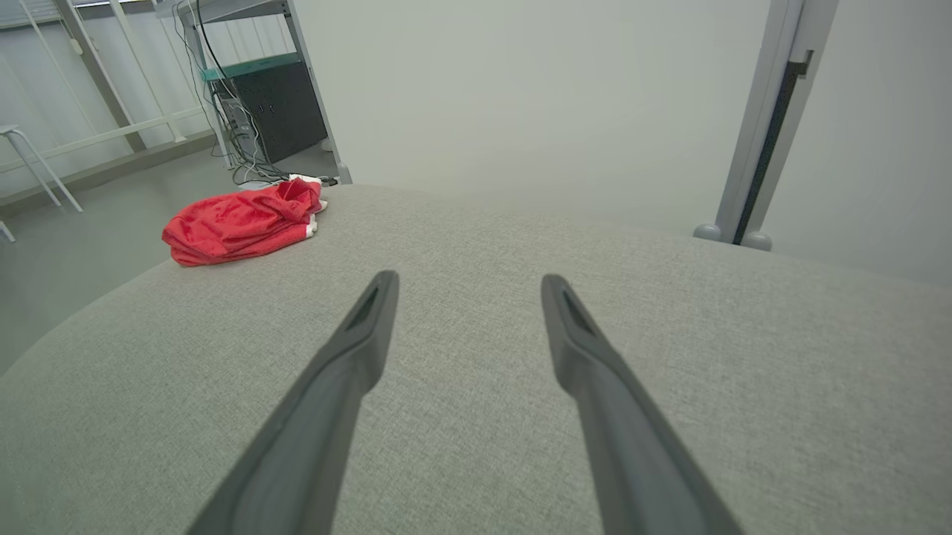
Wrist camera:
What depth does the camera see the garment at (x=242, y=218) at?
40.6cm
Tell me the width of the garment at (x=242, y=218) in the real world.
8.1cm
